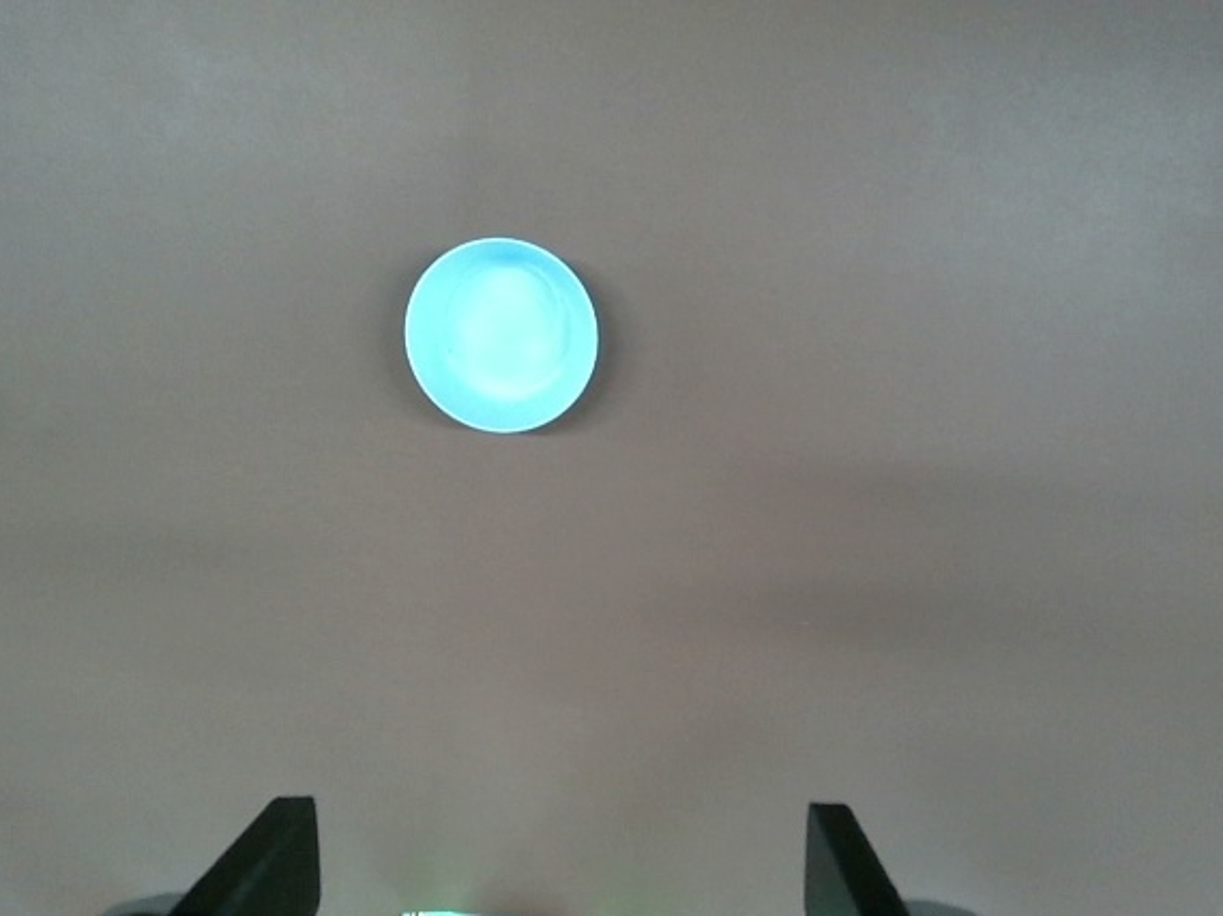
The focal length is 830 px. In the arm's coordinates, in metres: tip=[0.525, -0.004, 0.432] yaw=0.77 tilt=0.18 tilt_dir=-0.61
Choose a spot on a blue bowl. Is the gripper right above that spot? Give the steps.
Blue bowl: pixel (498, 312)
Going straight down, the gripper lands at: (581, 424)
Gap right in the image ≈ -0.052 m
Gap up in the image ≈ 0.077 m
Image right, in the arm's axes = (cos(yaw), sin(yaw)) = (cos(0.77), sin(0.77)) = (0.718, 0.696)
Image up, in the arm's axes = (-sin(yaw), cos(yaw)) = (-0.696, 0.718)
Move = gap right × image right + gap up × image up = -0.052 × (0.718, 0.696) + 0.077 × (-0.696, 0.718) = (-0.091, 0.019) m
Goal = tip + move = (0.525, -0.004) + (-0.091, 0.019) = (0.434, 0.015) m
Length of the move = √((-0.091)² + 0.019²) = 0.093 m
Lined up (within 0.02 m)? 0.093 ≥ 0.02, so no
